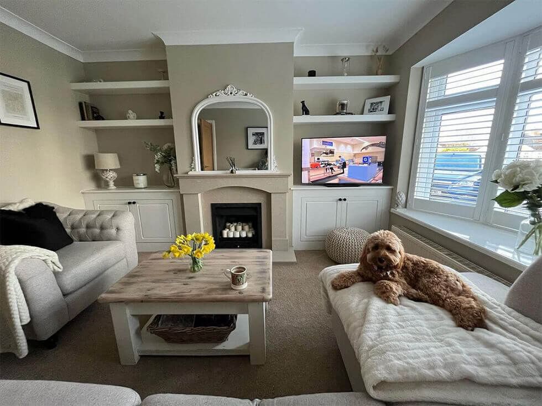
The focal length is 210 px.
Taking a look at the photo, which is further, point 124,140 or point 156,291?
point 124,140

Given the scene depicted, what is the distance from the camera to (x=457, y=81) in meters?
2.00

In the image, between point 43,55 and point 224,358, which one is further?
point 43,55

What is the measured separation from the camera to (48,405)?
0.59 m

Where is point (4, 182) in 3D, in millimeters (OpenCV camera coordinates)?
(-2452, -193, 1932)

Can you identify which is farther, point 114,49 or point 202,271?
point 114,49

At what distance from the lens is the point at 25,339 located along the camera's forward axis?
4.12 ft

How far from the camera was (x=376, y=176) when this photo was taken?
2.70m

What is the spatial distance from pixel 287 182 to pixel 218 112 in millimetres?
1207

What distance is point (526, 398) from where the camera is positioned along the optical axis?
629mm

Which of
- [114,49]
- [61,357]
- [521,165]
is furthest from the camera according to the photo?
[114,49]

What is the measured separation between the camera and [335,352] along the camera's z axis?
53.0 inches

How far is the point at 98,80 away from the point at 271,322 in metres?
3.55

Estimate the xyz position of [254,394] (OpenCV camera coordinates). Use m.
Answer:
(-0.09, 1.01, 1.11)

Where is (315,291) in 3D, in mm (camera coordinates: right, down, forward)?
(420, 839, 1981)

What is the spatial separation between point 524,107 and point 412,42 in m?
1.30

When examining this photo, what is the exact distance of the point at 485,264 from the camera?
4.81 ft

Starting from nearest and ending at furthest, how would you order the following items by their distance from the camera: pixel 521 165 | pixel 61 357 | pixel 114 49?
pixel 521 165 → pixel 61 357 → pixel 114 49

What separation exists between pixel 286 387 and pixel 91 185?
131 inches

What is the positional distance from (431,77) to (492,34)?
1.96 feet

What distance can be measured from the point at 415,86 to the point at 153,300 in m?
3.14

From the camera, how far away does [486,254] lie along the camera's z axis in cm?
144

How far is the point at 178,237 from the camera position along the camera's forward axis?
1.39m
